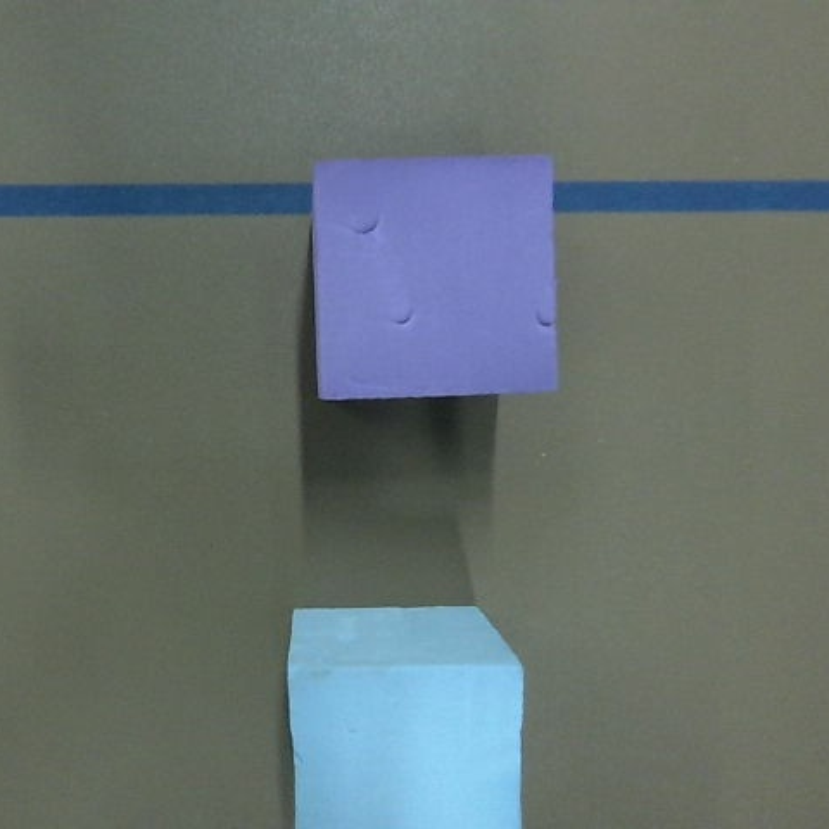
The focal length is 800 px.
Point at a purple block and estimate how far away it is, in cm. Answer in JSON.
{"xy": [434, 249], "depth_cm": 20.3}
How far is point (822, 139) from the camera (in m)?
0.27
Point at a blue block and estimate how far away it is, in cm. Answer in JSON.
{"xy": [408, 695], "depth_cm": 20.6}
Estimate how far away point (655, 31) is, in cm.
26.2
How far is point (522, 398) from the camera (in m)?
0.27
